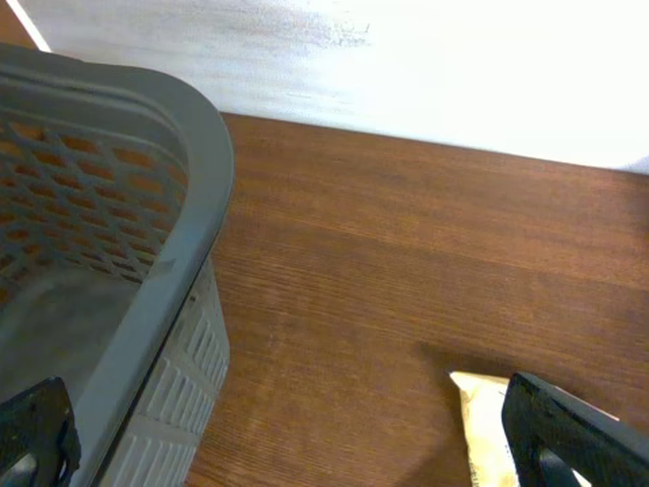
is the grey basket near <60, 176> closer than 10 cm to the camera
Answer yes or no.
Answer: no
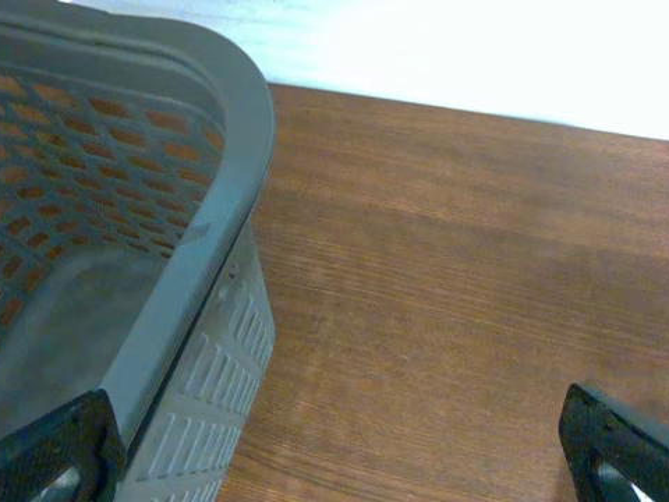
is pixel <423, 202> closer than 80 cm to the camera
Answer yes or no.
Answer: yes
